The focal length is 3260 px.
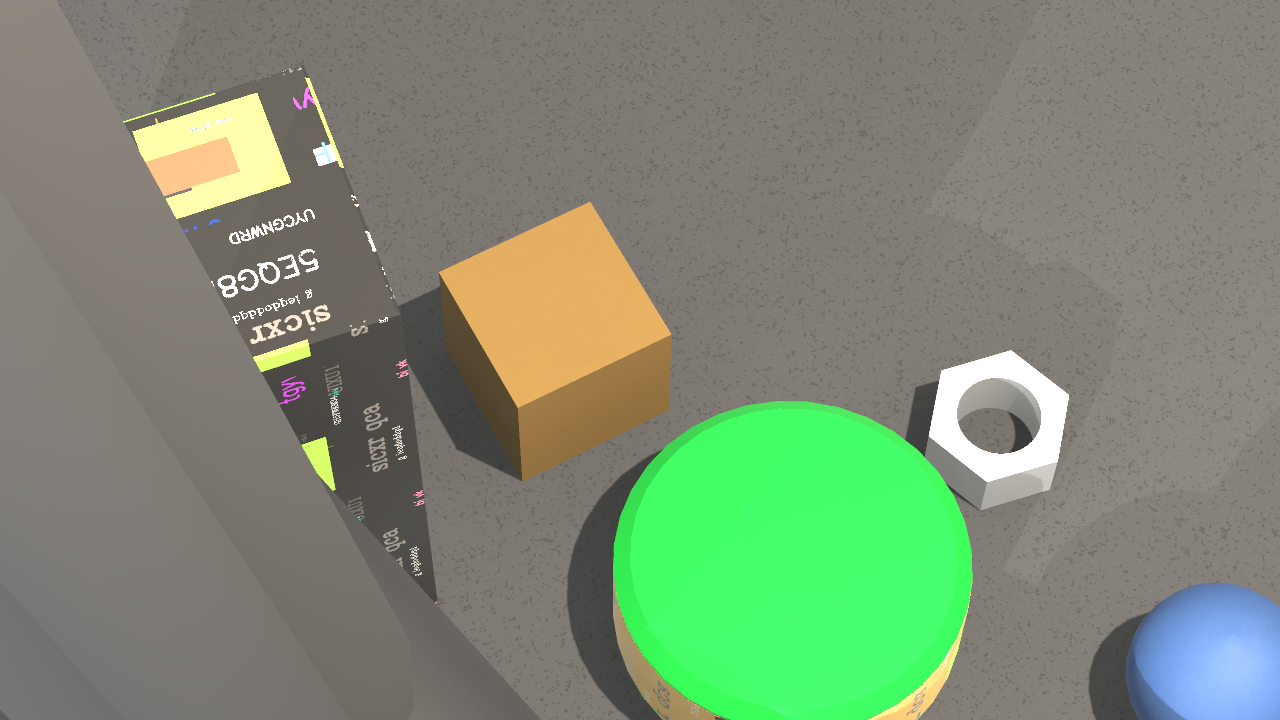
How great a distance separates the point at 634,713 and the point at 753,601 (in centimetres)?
4.7

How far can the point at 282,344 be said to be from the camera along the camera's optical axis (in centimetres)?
64.8

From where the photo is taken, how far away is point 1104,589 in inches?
31.57

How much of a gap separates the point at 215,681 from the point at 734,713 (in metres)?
0.258

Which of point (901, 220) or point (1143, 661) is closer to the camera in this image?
point (1143, 661)

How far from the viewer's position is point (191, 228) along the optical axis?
66.0 cm

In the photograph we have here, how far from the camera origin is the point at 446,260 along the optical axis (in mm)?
842

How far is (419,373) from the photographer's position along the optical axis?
82.8cm

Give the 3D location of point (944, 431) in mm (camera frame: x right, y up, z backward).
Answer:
(75, -18, -802)

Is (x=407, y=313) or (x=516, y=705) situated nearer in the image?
(x=516, y=705)

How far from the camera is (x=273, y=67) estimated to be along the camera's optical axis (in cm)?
86.9

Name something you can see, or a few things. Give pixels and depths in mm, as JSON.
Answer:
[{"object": "can", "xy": [790, 570], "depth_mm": 766}]

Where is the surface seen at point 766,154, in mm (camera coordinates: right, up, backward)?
(33, 54, -857)

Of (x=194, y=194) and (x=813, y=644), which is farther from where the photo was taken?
(x=813, y=644)

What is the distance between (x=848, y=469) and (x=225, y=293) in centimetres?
18.6

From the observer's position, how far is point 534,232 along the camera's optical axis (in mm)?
799

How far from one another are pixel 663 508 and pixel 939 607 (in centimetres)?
6.9

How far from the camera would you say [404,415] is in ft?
2.270
